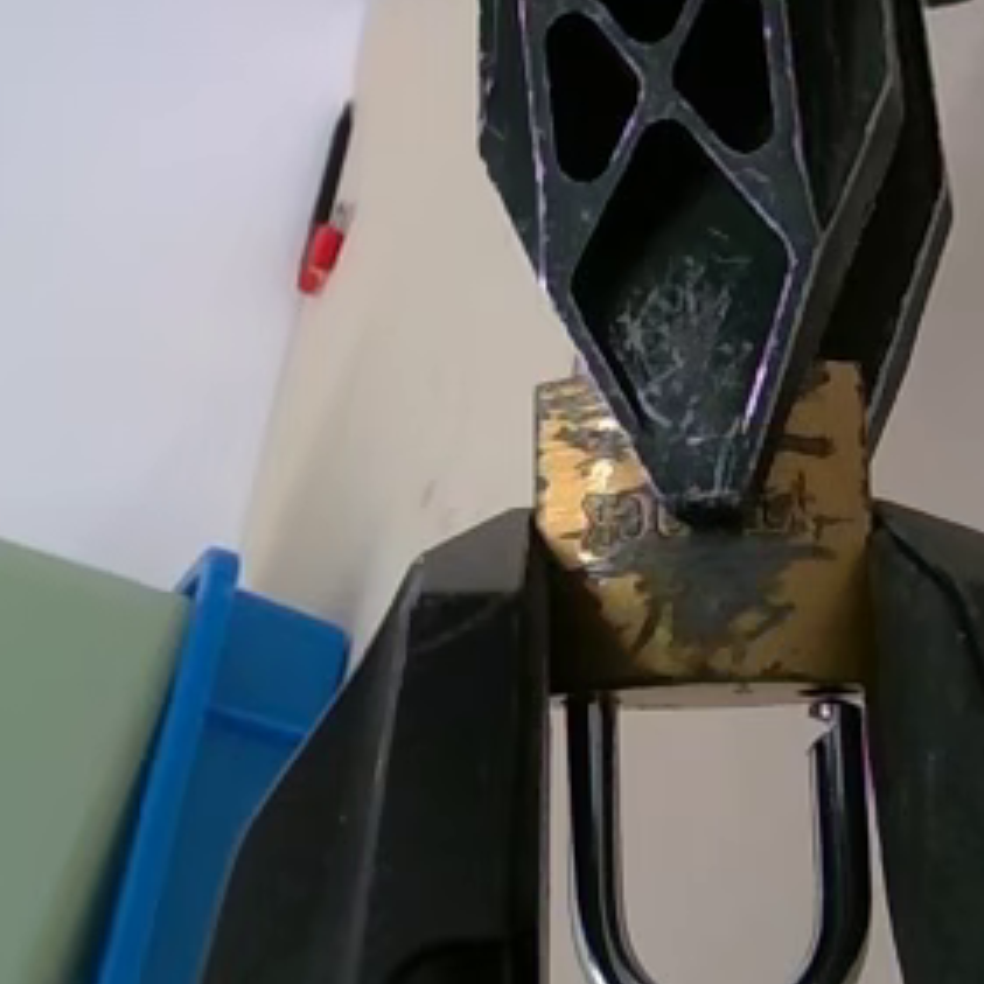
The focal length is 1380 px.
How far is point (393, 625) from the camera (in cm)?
8.0
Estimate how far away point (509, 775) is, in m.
0.067
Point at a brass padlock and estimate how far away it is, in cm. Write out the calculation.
Location: (670, 611)
Edges: (549, 546), (871, 528)
Apparent size = √((871 - 549)² + (546 - 528)²) = 323 px
Physical size ≈ 2.1 cm
Depth = focal length × physical size / apparent size = 1380 × 2.1 / 323 = 9.0 cm
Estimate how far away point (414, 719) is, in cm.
7.1
